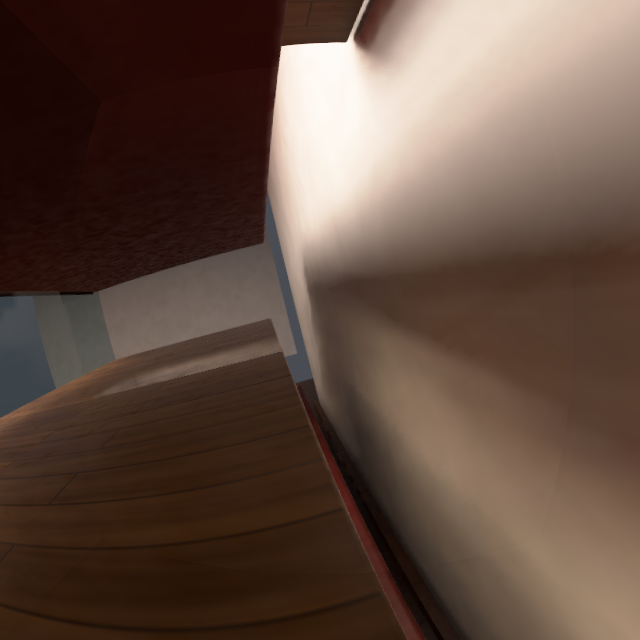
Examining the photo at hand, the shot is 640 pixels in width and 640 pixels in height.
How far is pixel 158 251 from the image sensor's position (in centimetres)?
136.4

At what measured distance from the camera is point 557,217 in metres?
0.30

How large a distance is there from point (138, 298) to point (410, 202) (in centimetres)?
756.4

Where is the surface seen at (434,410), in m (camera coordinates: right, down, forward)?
(0.298, 0.236, 0.785)

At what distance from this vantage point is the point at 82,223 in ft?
2.27

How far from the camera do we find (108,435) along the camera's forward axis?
43.9 cm

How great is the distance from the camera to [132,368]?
120.7 centimetres

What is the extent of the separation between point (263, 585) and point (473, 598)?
103.8 cm

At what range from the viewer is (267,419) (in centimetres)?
40.2

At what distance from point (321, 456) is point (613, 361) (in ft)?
1.12

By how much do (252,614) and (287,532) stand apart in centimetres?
7.0

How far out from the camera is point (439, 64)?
38.3 centimetres

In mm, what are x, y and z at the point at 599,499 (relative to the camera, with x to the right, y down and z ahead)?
(382, 245, 275)

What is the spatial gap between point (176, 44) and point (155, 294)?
24.671 feet

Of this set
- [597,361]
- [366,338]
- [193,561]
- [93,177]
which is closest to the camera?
[193,561]

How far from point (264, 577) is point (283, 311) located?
7306mm

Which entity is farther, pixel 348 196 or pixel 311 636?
pixel 348 196

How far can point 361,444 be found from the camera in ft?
6.28

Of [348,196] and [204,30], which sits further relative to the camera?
[348,196]

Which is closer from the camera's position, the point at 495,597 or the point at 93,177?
the point at 93,177

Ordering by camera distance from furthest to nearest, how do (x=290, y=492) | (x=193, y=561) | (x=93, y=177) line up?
(x=93, y=177), (x=290, y=492), (x=193, y=561)

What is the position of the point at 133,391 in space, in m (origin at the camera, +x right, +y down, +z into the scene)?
(-0.495, 0.190, 0.747)

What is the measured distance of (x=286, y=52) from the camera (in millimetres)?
1173
